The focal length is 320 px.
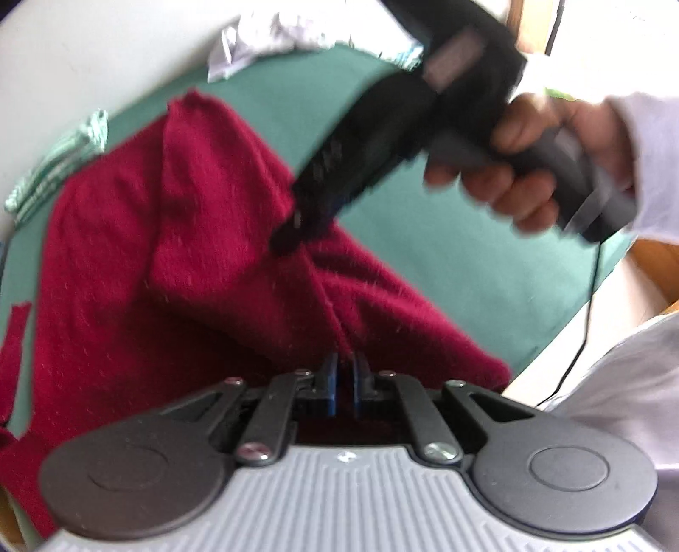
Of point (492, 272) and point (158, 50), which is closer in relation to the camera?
point (492, 272)

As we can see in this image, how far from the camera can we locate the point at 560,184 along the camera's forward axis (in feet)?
0.443

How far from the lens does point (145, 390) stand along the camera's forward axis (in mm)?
210

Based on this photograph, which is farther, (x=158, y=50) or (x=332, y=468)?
(x=158, y=50)

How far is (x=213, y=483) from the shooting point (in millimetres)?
49

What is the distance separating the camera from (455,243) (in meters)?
0.259

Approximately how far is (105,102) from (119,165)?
0.984ft

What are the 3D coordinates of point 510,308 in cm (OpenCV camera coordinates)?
(12.8, 1.9, 22.8)

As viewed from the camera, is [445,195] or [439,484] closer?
[439,484]

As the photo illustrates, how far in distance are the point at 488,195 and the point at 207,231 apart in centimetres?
22.5

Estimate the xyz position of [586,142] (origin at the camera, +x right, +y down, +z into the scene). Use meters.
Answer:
(0.133, -0.079, 0.127)

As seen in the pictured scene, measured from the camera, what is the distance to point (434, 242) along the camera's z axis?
0.262 metres

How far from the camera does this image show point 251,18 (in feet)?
1.621

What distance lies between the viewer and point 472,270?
0.805ft

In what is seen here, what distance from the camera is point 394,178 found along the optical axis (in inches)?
11.78

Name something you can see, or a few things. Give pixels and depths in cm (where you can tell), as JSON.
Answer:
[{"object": "black cable", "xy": [591, 294]}, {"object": "green table cover", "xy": [424, 263], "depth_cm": 25.4}, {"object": "dark red knit sweater", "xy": [178, 263]}]

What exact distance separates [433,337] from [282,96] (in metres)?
0.415

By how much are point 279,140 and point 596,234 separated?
34.1 centimetres
